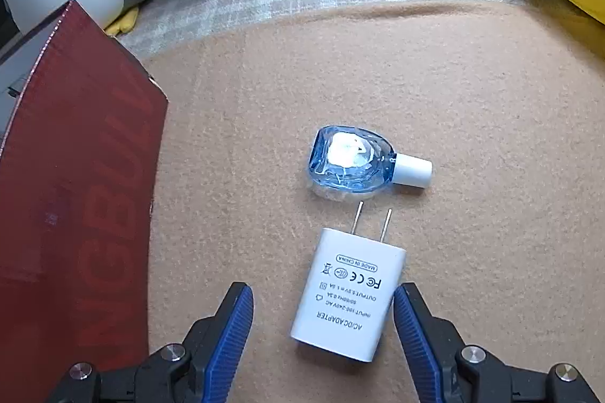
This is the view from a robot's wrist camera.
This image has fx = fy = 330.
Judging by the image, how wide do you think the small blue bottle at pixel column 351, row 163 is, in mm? Looks like 30 millimetres.
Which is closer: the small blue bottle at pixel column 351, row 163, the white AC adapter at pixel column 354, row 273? The white AC adapter is nearer the lens.
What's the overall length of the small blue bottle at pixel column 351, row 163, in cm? Roughly 5.6 centimetres at its longest.
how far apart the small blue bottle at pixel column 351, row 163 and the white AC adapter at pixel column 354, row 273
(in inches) That's roughly 1.9 inches.
